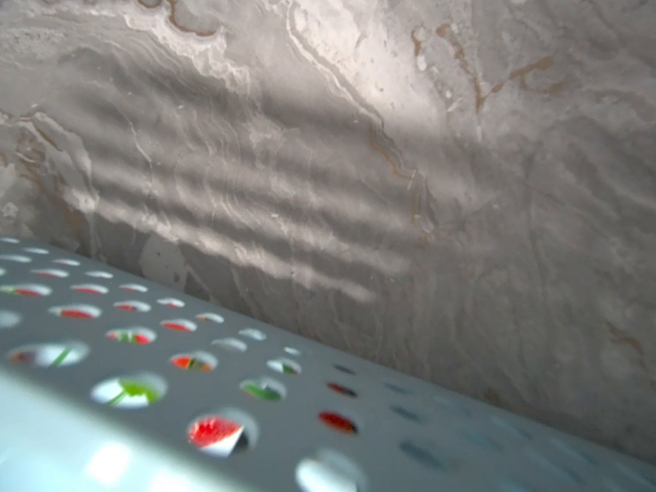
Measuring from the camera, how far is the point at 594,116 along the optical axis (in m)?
0.098

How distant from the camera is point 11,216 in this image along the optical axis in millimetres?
124

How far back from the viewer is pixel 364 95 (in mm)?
108

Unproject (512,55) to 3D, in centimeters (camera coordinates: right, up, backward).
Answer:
(6.8, 6.5, -10.2)

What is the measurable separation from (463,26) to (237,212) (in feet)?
0.358

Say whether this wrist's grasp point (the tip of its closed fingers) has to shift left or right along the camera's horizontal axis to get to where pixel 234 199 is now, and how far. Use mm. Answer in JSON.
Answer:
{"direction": "left", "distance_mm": 36}

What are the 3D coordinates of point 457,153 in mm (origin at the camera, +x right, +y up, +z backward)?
(47, 32, -102)

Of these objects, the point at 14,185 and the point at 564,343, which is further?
the point at 14,185

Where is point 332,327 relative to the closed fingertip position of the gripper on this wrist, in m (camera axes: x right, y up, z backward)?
(0.004, 0.021, -0.007)

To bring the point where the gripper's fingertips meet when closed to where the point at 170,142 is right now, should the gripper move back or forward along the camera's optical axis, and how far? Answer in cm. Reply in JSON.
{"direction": "forward", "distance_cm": 2.0}

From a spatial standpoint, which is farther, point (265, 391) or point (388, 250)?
point (388, 250)

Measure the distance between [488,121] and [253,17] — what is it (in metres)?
0.103

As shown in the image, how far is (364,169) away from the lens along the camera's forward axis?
0.347ft

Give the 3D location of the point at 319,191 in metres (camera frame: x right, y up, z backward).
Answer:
(-0.003, 0.020, -0.107)

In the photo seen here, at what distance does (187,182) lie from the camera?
114 millimetres

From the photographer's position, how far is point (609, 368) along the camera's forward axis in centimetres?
9.1

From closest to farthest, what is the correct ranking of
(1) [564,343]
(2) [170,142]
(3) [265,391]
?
(3) [265,391] < (1) [564,343] < (2) [170,142]

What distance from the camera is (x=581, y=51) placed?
100 millimetres

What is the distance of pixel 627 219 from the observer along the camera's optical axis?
0.311 ft

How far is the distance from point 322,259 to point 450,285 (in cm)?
4.6

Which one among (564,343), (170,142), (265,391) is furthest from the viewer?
(170,142)

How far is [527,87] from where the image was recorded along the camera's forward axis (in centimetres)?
10.1

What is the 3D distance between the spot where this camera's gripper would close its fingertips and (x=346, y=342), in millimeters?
20

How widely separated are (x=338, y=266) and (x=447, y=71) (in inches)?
3.13

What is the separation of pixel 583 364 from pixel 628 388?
0.013m

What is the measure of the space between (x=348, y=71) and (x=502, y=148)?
6.4cm
